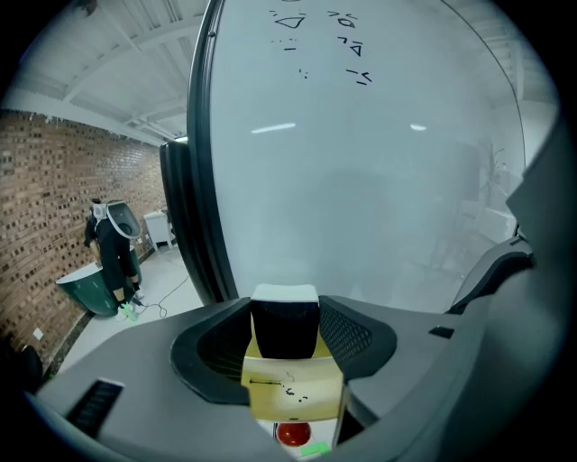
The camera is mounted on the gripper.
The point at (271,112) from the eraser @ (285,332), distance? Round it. 16 centimetres
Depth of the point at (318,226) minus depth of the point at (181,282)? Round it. -138 centimetres
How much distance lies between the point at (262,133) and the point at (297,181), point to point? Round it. 4 centimetres
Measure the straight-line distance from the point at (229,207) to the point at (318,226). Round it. 7 centimetres
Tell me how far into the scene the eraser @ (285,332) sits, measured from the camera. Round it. 9 centimetres
